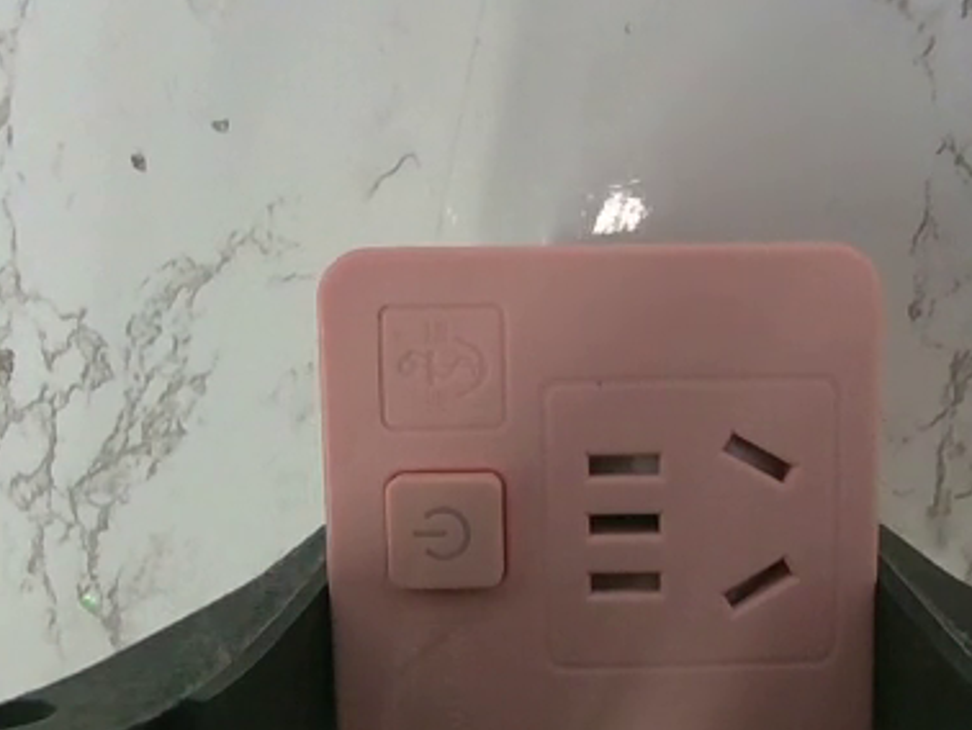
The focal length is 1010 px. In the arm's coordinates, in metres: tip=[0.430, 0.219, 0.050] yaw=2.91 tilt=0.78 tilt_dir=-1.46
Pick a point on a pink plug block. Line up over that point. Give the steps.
Pink plug block: at (605, 451)
Where the gripper would land: (607, 522)
Error right in the picture ≈ 0.013 m
Error up in the picture ≈ 0.019 m
Picture right, in the arm's axes = (cos(yaw), sin(yaw)) = (cos(2.91), sin(2.91)) = (-0.973, 0.230)
Picture up, in the arm's axes = (-sin(yaw), cos(yaw)) = (-0.230, -0.973)
Move = error right × picture right + error up × picture up = 0.013 × (-0.973, 0.230) + 0.019 × (-0.230, -0.973) = (-0.017, -0.015) m
Goal = tip + move = (0.430, 0.219) + (-0.017, -0.015) = (0.413, 0.204) m
Distance to move = √((-0.017)² + (-0.015)²) = 0.023 m
Lined up already (within 0.02 m)? 0.023 ≥ 0.02, so no
